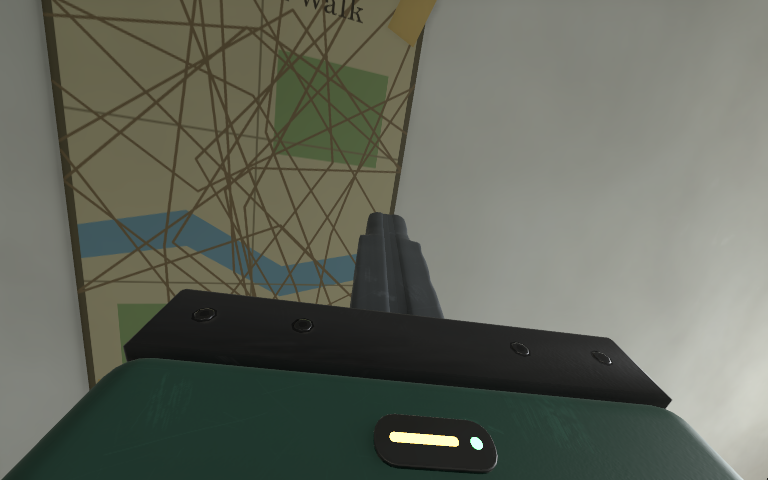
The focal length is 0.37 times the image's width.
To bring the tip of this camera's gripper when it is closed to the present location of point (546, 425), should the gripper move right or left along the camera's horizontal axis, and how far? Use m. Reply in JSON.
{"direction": "right", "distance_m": 0.028}

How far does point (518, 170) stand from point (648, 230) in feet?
0.901

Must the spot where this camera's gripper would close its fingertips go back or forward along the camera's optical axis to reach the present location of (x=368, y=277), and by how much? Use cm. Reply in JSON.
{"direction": "back", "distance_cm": 7.5}

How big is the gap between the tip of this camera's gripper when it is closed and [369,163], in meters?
0.152

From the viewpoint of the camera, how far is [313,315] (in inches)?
2.78

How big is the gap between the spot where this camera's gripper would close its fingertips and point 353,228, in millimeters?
152

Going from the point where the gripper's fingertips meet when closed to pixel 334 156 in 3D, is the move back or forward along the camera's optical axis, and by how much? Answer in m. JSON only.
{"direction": "forward", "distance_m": 0.120}

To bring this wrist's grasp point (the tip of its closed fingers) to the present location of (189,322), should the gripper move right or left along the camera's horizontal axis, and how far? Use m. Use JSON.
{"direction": "left", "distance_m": 0.040}

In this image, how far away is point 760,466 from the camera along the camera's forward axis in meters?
0.939

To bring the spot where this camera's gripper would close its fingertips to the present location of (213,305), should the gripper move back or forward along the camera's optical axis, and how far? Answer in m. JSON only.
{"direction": "back", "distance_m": 0.118}

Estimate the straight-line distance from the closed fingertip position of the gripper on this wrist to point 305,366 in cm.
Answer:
13.2

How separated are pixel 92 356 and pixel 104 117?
0.226m

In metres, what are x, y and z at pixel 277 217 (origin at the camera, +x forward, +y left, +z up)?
(0.307, 0.107, 0.023)

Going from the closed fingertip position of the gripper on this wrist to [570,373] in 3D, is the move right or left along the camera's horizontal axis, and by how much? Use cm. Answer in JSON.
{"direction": "right", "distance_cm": 4.1}

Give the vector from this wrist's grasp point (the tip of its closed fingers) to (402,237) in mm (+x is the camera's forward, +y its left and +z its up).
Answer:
(-37, -9, -4)

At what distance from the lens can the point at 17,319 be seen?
0.891 feet

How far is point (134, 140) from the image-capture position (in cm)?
25.6

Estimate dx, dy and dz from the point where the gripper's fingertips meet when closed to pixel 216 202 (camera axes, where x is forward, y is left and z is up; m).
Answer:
(0.102, 0.158, 0.030)

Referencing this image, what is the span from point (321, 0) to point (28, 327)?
392mm

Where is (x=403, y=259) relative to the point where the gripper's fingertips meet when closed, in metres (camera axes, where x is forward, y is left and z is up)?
(-0.059, -0.008, -0.013)
